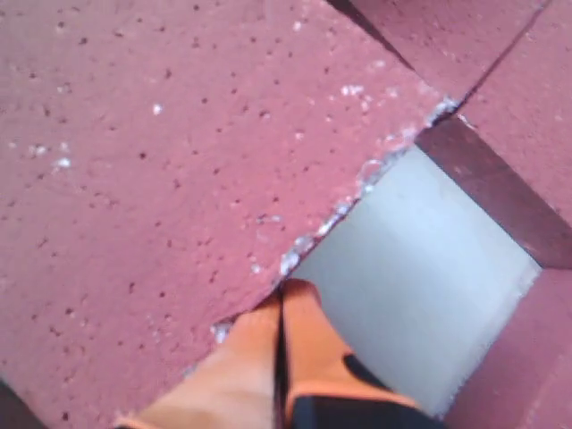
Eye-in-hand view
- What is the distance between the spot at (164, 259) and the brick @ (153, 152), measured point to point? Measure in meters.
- 0.026 m.
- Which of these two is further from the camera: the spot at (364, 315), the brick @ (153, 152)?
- The spot at (364, 315).
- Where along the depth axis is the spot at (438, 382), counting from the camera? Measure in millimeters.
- 197 mm.
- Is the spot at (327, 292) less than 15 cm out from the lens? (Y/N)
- N.
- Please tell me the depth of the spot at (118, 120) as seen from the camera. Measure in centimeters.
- 10.6 cm.
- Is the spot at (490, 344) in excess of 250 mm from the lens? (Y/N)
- N.
